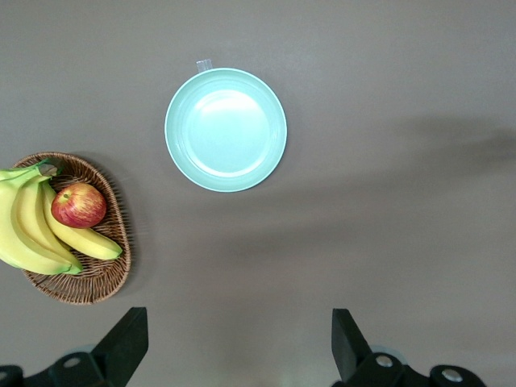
<question>How far across, left or right, is the plate at 224,118 from the jaws, in m?</question>
<answer>0.050 m left</answer>
<question>How far past the fingertips, in the pointing direction, is the plate at 224,118, in m?</question>
<answer>0.368 m</answer>
<question>What is the vertical displacement of the plate at 224,118 from the gripper axis in the end effector's frame, in m?</question>
<answer>0.160 m up</answer>
